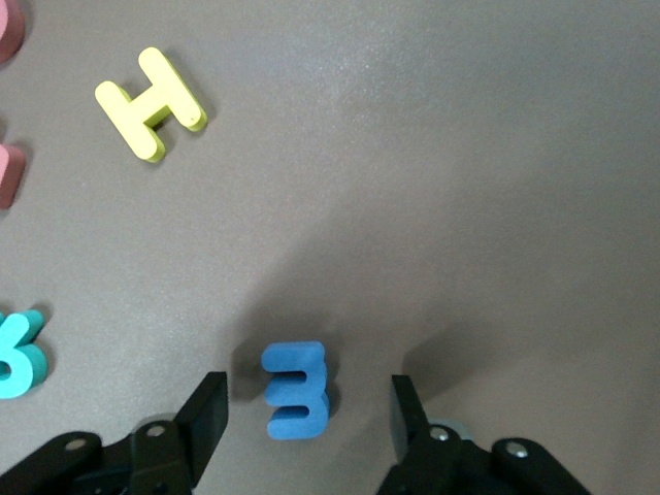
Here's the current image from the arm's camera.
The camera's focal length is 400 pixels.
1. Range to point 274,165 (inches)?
about 5.9 inches
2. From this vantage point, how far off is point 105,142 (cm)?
about 15.3 centimeters
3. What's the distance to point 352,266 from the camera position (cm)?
about 15.3 centimeters
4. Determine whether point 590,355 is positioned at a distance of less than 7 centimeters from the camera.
no
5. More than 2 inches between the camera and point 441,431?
yes
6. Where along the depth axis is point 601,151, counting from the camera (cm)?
about 14.6 centimeters
